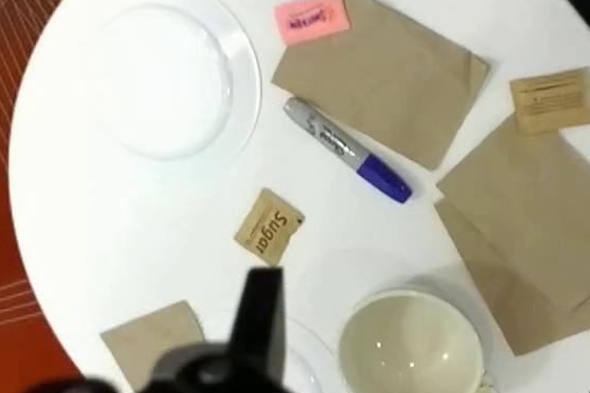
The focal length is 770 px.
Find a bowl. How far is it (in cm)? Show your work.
Location: (411, 355)
Edges: (343, 326), (477, 385)
Size in the image = sqrt((477 - 343)**2 + (385 - 326)**2) = 146 px
Real size ~ 13.2 cm
Distance from the camera = focal length * real size / size in the image = 770 * 13.2 / 146 = 69.6 cm
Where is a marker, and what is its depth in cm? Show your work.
Location: (360, 160)
Edges: (287, 100), (408, 199)
Size in the image = sqrt((408 - 287)**2 + (199 - 100)**2) = 156 px
Real size ~ 13.7 cm
Distance from the camera = focal length * real size / size in the image = 770 * 13.7 / 156 = 67.6 cm
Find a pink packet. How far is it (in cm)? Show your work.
Location: (313, 18)
Edges: (278, 27), (344, 8)
Size in the image = sqrt((344 - 278)**2 + (27 - 8)**2) = 69 px
Real size ~ 5.9 cm
Distance from the camera = focal length * real size / size in the image = 770 * 5.9 / 69 = 65.8 cm
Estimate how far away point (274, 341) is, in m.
0.134
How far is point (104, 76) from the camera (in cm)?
71.2
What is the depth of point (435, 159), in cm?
67.4
